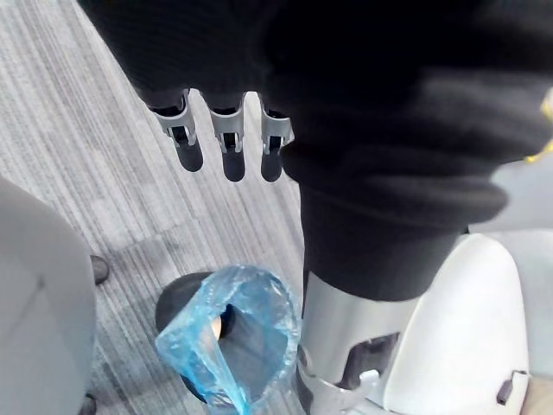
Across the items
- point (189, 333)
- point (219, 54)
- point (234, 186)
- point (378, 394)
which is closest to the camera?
point (219, 54)

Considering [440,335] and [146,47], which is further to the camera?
[440,335]

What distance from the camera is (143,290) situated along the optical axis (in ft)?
1.888

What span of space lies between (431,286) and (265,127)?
2.105 ft

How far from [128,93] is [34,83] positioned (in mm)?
159

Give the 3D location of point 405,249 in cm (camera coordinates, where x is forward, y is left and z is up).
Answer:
(6.6, -3.2, -0.8)

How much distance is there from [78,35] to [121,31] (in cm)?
70.2

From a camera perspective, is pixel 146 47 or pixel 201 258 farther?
pixel 201 258

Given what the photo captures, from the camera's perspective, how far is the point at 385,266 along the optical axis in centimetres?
7.0

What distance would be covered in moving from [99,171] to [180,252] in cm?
24.0

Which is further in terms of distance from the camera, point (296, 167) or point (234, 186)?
point (234, 186)

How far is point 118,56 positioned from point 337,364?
0.119 meters

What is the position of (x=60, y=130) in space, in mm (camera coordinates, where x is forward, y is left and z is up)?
(513, 434, 170)

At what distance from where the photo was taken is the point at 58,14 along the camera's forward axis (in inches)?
20.55

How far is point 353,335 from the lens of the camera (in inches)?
3.39

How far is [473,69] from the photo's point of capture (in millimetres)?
44

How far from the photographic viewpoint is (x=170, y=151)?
2.061 feet

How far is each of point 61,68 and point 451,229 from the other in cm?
73.1

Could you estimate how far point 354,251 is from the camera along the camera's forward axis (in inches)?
2.75

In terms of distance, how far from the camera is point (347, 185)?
6.1 centimetres

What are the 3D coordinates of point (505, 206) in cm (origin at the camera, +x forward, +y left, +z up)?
(6.2, -5.4, 0.2)

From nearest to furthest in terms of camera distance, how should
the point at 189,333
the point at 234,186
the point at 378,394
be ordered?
the point at 189,333 → the point at 378,394 → the point at 234,186

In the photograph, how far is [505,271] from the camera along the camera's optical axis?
0.765m
